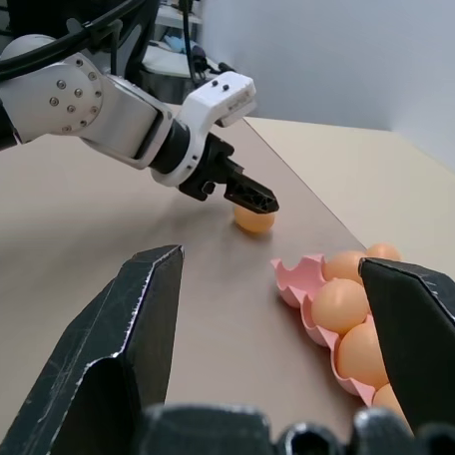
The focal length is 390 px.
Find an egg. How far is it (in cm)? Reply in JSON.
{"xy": [340, 306], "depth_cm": 29.1}
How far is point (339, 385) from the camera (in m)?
0.288
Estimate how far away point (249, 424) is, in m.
0.054
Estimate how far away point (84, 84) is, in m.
0.259
